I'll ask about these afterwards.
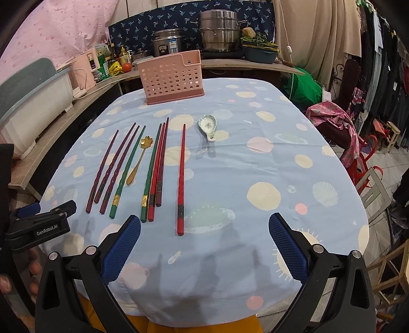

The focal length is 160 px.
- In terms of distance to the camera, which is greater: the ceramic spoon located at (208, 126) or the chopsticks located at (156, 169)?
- the ceramic spoon
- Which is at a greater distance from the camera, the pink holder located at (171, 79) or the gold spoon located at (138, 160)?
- the pink holder
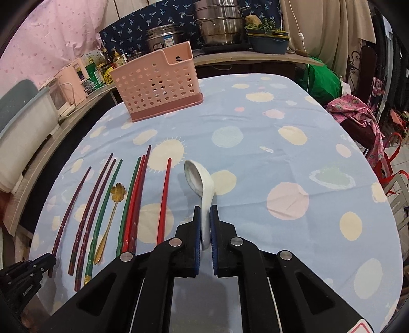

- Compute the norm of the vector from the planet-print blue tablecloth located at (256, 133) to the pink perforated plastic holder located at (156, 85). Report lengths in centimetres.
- about 22.8 centimeters
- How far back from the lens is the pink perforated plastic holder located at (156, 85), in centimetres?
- about 28.7 centimeters
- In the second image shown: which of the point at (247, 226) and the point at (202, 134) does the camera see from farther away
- the point at (202, 134)
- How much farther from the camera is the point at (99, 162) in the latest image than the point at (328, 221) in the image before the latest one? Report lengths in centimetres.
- 11.2 centimeters
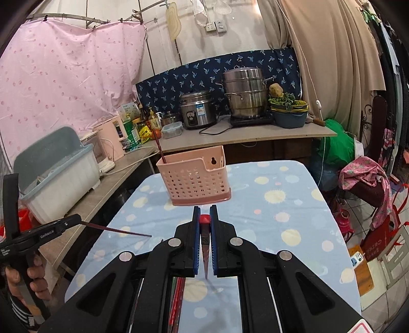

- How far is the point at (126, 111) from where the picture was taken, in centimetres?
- about 116.1 centimeters
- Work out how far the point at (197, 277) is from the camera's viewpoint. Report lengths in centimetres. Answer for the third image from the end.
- about 14.3 centimeters
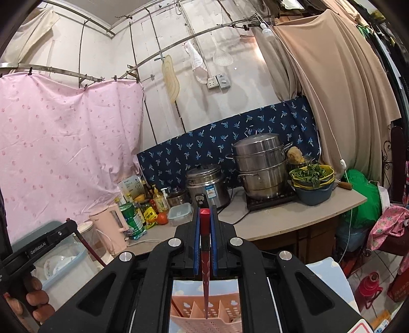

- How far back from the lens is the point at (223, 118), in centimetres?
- about 118.8 centimeters
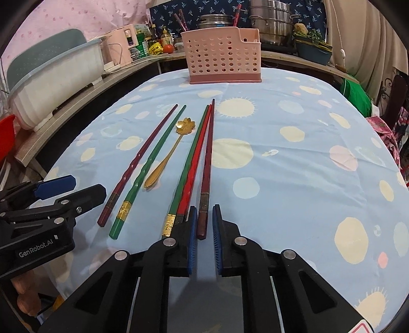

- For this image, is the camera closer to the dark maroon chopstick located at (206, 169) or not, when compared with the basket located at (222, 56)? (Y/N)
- Y
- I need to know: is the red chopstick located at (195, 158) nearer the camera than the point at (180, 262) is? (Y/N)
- N
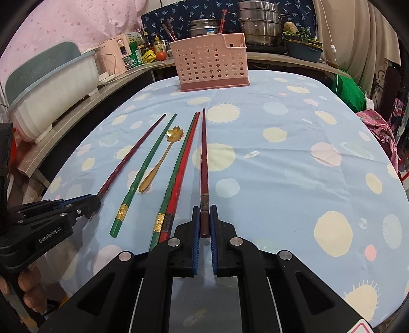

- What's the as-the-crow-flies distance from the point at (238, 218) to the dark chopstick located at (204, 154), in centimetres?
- about 9.0 centimeters
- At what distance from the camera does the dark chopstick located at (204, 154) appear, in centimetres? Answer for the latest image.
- about 19.1 centimeters
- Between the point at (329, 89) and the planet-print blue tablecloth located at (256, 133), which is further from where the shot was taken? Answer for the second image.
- the point at (329, 89)
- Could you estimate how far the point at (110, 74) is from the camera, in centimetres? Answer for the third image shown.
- about 91.0 centimeters
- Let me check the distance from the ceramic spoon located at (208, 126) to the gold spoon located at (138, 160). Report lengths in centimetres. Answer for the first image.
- about 15.7 centimeters
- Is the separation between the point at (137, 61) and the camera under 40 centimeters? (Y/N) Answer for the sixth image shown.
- N
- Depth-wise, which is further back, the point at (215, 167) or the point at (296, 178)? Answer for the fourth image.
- the point at (215, 167)
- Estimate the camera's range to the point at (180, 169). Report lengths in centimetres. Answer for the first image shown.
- about 24.8 centimeters
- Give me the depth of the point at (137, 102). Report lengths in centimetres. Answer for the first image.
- about 48.2 centimeters
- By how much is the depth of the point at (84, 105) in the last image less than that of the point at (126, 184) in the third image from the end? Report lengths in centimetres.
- 76.5 centimeters
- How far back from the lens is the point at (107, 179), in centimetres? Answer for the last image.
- about 20.0 centimeters
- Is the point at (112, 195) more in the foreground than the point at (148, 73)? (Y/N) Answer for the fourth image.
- Y
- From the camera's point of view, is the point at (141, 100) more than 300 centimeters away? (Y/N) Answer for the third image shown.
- N
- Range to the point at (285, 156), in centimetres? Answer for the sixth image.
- about 17.3 centimeters
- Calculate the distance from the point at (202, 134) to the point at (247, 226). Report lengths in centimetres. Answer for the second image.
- about 16.1 centimeters
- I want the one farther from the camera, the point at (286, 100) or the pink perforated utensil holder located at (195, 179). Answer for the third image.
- the point at (286, 100)
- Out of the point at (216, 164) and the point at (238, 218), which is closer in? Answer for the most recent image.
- the point at (238, 218)
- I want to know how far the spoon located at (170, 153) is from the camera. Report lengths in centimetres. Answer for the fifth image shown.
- about 18.6 centimeters
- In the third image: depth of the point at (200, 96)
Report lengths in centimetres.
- about 99.4 centimeters
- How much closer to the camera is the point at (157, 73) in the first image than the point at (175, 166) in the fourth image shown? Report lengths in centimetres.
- 87.4 centimeters
